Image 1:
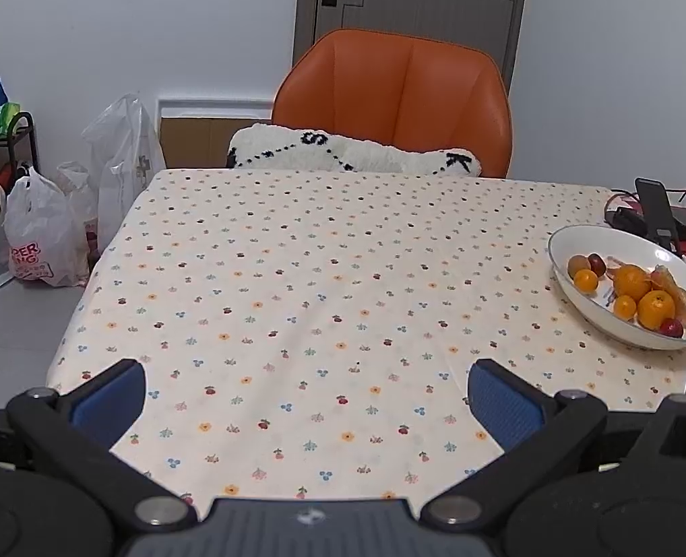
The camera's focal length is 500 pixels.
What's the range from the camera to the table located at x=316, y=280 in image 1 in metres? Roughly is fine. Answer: 0.45 m.
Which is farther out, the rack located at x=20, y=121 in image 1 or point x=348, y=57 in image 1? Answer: The rack located at x=20, y=121 in image 1.
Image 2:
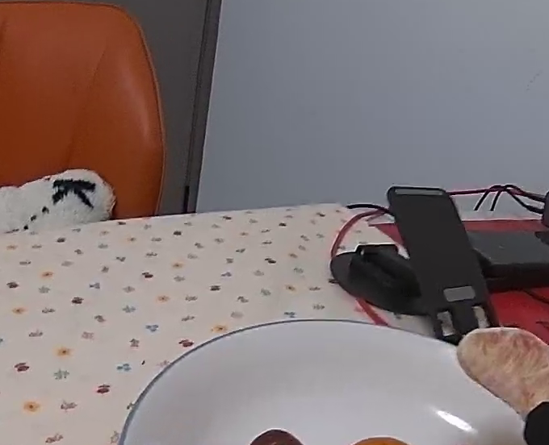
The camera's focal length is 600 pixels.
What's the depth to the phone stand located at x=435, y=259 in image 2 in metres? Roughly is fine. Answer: 0.39 m.
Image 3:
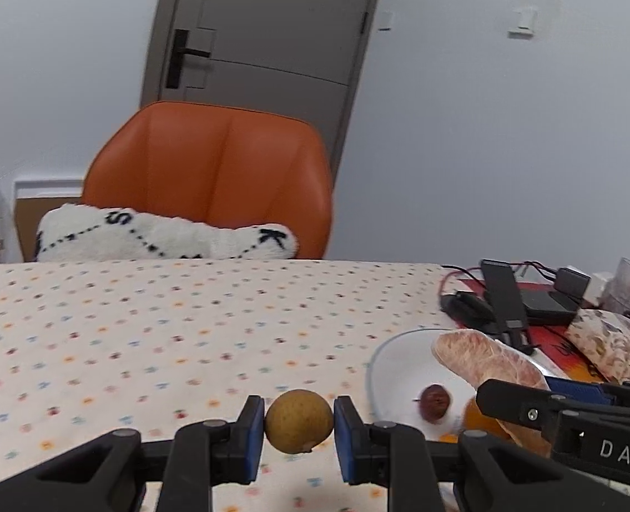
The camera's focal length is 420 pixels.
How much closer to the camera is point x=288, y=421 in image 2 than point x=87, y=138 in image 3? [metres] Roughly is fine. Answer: 1.13 m.
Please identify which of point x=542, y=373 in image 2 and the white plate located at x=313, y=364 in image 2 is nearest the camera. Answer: Point x=542, y=373 in image 2.
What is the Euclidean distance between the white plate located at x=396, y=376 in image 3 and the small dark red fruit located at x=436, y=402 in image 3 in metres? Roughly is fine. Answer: 0.04 m.
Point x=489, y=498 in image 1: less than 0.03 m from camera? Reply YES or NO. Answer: NO.
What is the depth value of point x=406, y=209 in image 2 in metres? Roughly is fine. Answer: 0.40 m.
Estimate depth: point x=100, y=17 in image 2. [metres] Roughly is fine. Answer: 0.70 m.
